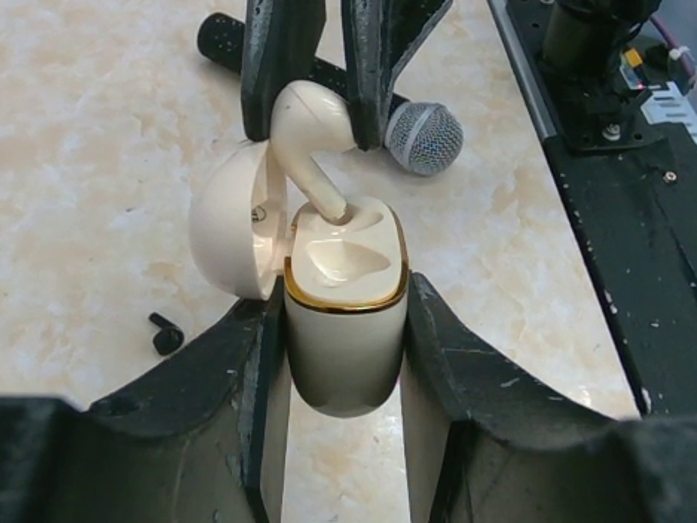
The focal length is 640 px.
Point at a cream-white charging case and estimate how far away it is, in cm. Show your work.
Location: (339, 262)
Endpoints: (229, 158), (398, 367)
Size in the image = √((398 - 229)² + (367 - 158)²) = 269 px
Real size ≈ 4.9 cm
Distance from the camera = focal length × real size / size in the image = 640 × 4.9 / 269 = 11.7 cm
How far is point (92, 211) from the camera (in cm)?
44.0
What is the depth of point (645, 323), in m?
0.396
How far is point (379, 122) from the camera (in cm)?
12.7
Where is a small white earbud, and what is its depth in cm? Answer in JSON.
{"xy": [308, 110], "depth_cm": 12.1}
